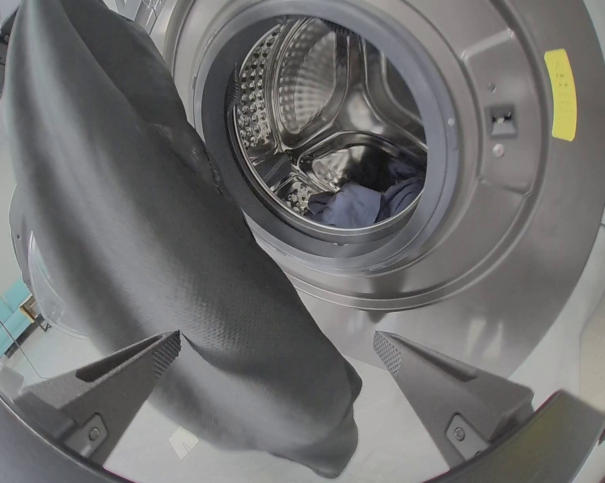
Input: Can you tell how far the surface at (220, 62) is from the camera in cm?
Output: 17.0
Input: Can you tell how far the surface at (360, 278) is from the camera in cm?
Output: 26.7
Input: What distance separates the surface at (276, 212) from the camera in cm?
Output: 36.8
